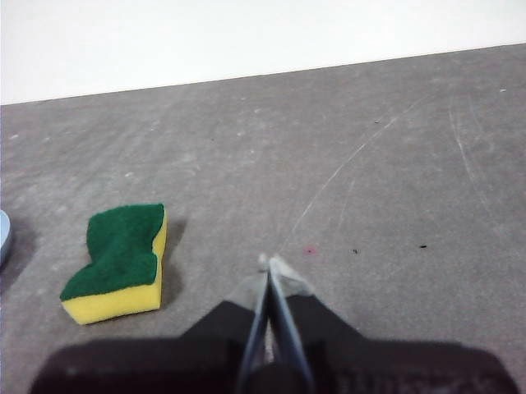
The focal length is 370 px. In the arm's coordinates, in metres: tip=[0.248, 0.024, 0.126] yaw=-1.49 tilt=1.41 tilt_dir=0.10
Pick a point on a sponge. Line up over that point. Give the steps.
Sponge: pixel (119, 261)
Going straight down, the gripper lands: below the picture
Gap right in the picture ≈ -0.119 m
Gap up in the picture ≈ 0.112 m
Picture right, in the arm's axes = (cos(yaw), sin(yaw)) = (cos(-1.49), sin(-1.49)) = (0.081, -0.997)
Picture up, in the arm's axes = (-sin(yaw), cos(yaw)) = (0.997, 0.081)
Move = gap right × picture right + gap up × picture up = -0.119 × (0.081, -0.997) + 0.112 × (0.997, 0.081) = (0.102, 0.128) m
Goal = tip + move = (0.248, 0.024) + (0.102, 0.128) = (0.350, 0.152) m
Length of the move = √(0.102² + 0.128²) = 0.164 m
Lined up to begin with (within 0.02 m)? 0.164 ≥ 0.02, so no
